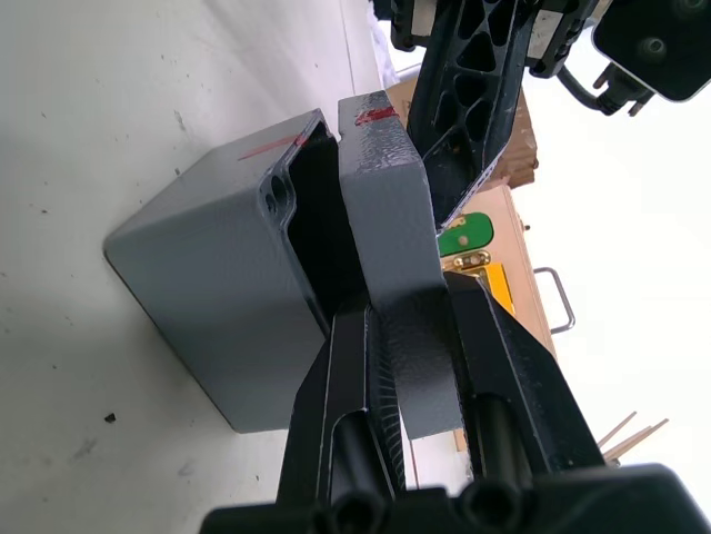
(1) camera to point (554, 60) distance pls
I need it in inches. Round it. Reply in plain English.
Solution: The camera sees point (554, 60) at a depth of 6in.
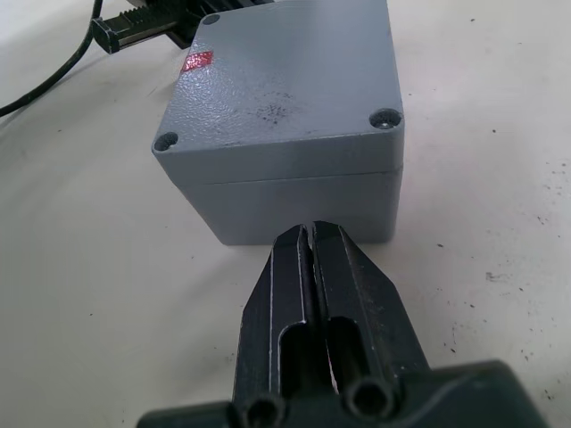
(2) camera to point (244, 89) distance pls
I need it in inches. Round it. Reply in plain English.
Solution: The camera sees point (244, 89) at a depth of 4in.
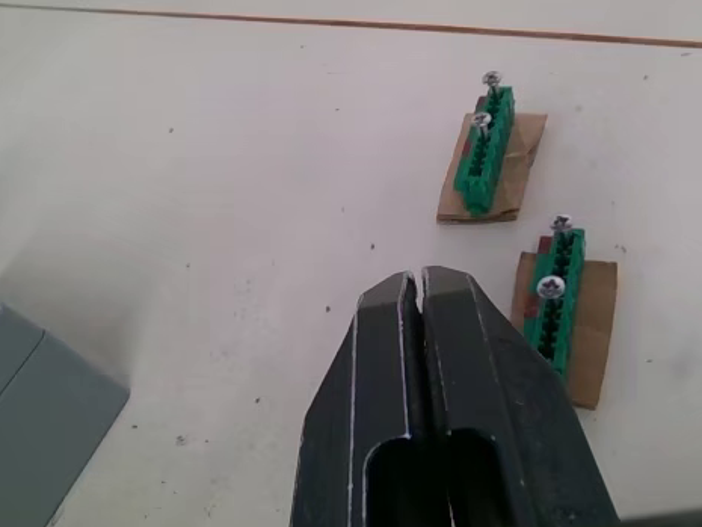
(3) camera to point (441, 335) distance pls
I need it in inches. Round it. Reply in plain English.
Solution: The camera sees point (441, 335) at a depth of 3in.
